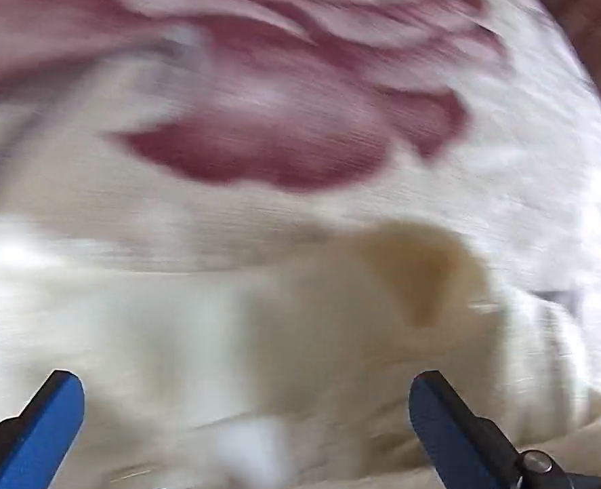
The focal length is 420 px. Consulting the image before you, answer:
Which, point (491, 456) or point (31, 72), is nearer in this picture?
point (491, 456)

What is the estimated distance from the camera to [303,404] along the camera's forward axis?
0.555ft

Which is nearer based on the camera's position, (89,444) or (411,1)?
(89,444)

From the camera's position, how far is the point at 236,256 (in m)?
0.185

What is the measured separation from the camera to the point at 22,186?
6.32 inches

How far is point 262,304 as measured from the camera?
178mm

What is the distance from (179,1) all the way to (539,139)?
289mm

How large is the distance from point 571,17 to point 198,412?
1.363m

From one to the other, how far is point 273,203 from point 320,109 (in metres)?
0.068

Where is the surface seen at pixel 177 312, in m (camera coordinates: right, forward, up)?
(-0.050, 0.165, -0.028)

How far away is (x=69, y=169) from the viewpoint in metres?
0.171

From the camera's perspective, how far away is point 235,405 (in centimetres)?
15.9

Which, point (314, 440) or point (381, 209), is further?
point (381, 209)

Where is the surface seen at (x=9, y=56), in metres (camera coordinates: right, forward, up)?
(-0.158, 0.177, 0.107)

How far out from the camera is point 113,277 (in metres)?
0.163

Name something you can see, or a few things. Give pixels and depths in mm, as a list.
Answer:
- floral plush blanket (254, 17): 239 mm
- fluffy white jacket (186, 336): 163 mm

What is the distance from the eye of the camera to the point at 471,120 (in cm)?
27.3

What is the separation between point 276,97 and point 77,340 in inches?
6.26
